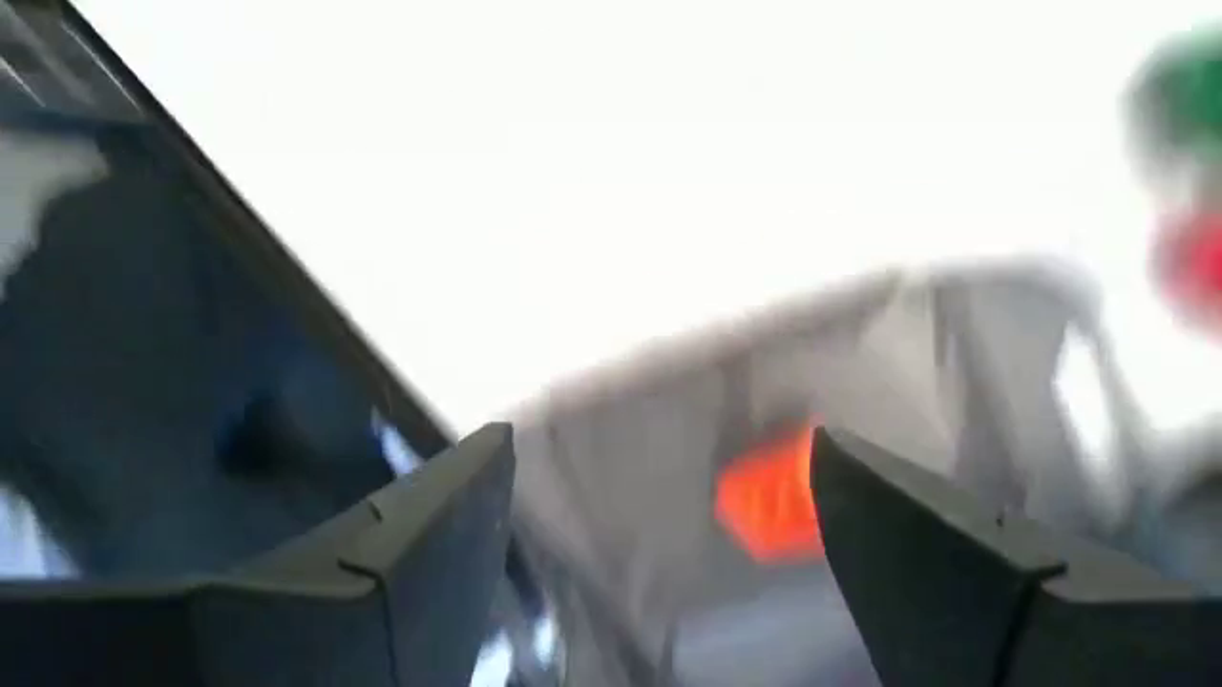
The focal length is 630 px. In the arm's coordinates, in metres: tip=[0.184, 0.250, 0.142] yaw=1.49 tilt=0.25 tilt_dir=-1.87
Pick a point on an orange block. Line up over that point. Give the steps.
Orange block: pixel (766, 500)
Going straight down, the gripper lands at: (724, 278)
Offset right in the picture ≈ 0.023 m
Offset up in the picture ≈ -0.093 m
Picture right, in the arm's axes = (cos(yaw), sin(yaw)) = (cos(1.49), sin(1.49)) = (0.081, 0.997)
Picture up, in the arm's axes = (-sin(yaw), cos(yaw)) = (-0.997, 0.081)
Move = offset right · picture right + offset up · picture up = 0.023 · (0.081, 0.997) + (-0.093) · (-0.997, 0.081) = (0.095, 0.015) m
Goal = tip + move = (0.184, 0.250) + (0.095, 0.015) = (0.279, 0.265) m
Distance to move = √(0.095² + 0.015²) = 0.096 m
Already lined up (within 0.02 m)? 0.096 ≥ 0.02, so no
